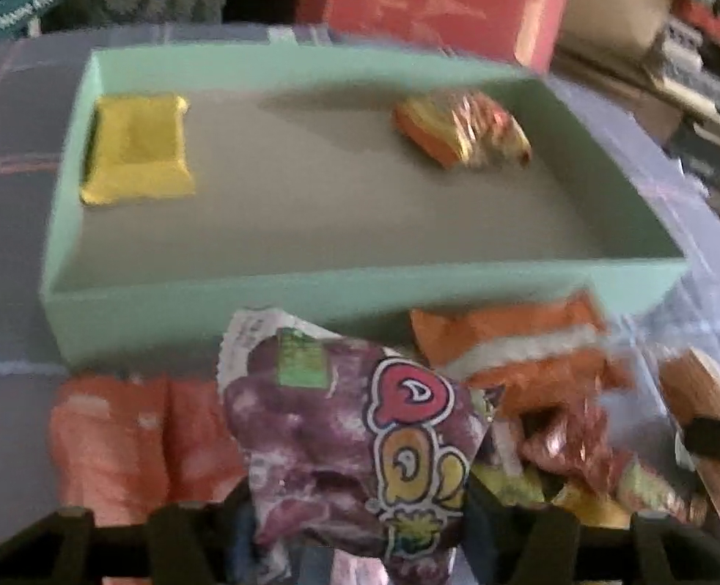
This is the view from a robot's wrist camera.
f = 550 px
- viewer distance to the point at 649,583: 64mm
- camera range to the point at 427,157: 414mm
- distance between the point at 704,459 and the point at 649,583: 191mm
- distant one of the point at 280,116, the point at 704,459: the point at 280,116
- est. distance the point at 102,327 to the point at 125,483: 68mm
- camera-to-point at 102,327 distance: 218mm
- the point at 223,492 z distance from camera: 198mm
